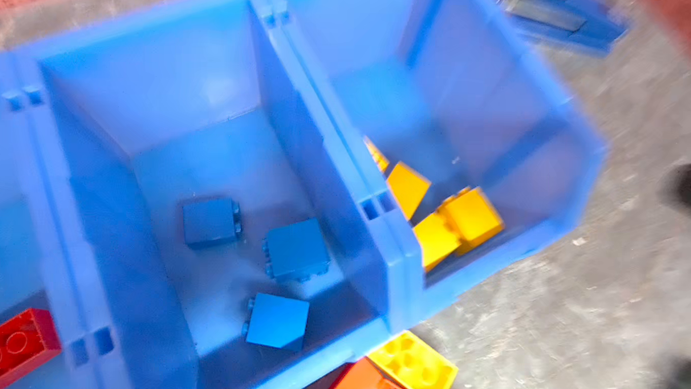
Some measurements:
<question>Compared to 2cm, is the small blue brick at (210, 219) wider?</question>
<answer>Yes.</answer>
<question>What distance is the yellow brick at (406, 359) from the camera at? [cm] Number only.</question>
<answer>25.4</answer>
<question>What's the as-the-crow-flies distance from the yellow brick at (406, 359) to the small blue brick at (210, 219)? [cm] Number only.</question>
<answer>18.2</answer>
